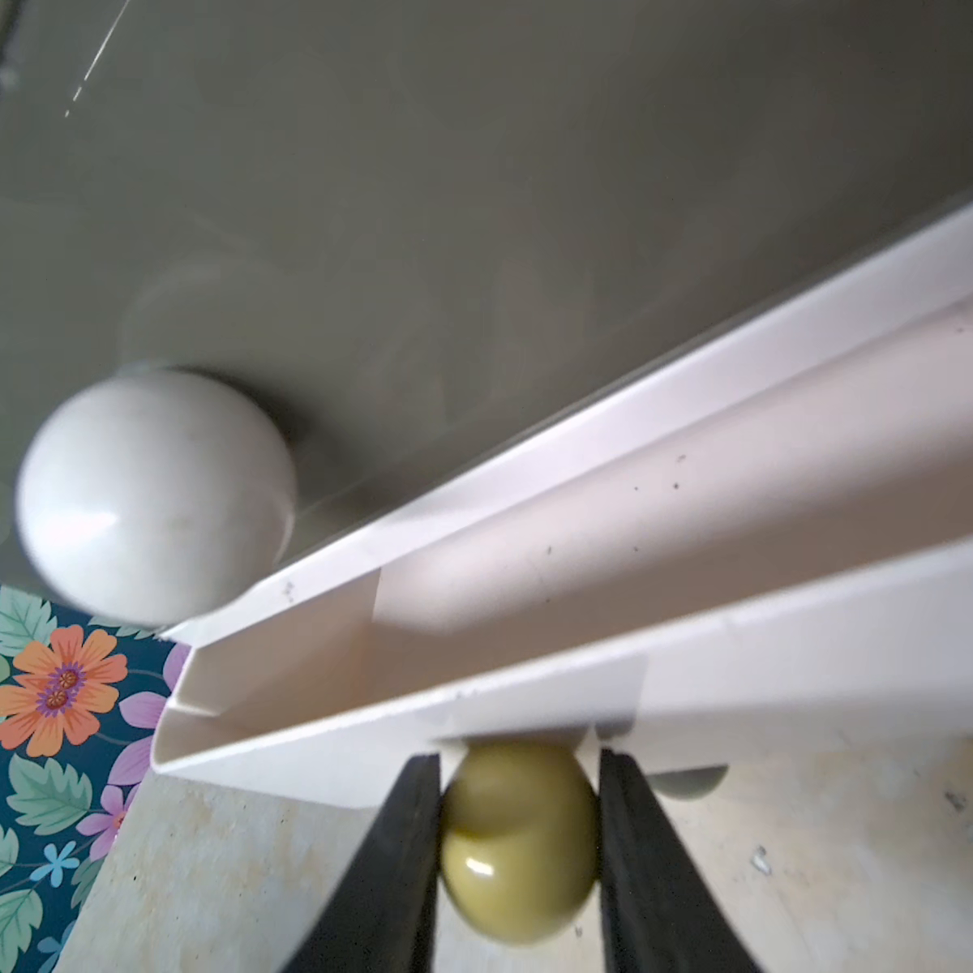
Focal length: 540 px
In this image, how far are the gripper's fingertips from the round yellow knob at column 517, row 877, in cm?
About 1.7 centimeters
